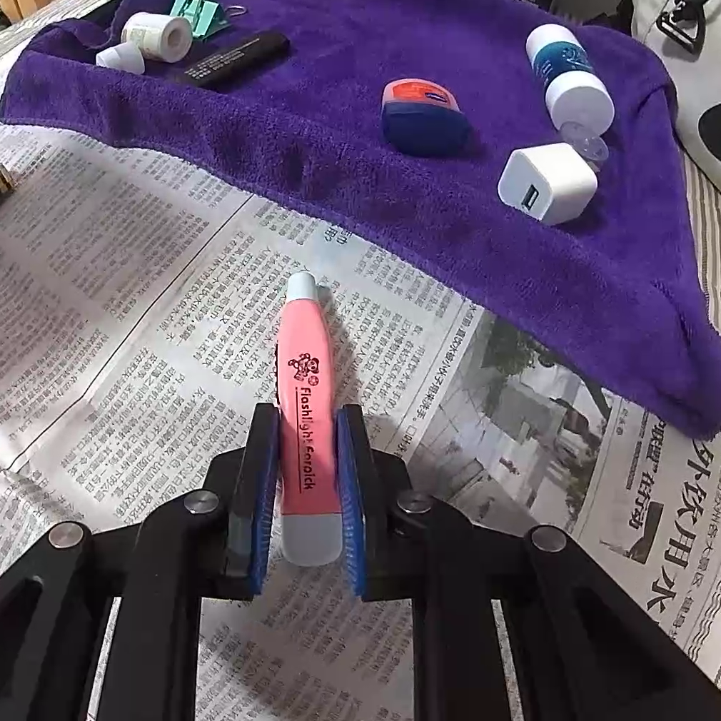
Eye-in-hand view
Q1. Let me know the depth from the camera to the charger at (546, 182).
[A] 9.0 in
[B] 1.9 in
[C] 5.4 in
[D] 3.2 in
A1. [C] 5.4 in

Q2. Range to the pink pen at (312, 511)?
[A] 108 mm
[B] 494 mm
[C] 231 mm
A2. [A] 108 mm

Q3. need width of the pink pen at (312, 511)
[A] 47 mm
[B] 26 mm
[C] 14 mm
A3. [C] 14 mm

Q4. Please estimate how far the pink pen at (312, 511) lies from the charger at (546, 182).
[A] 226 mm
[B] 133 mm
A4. [B] 133 mm

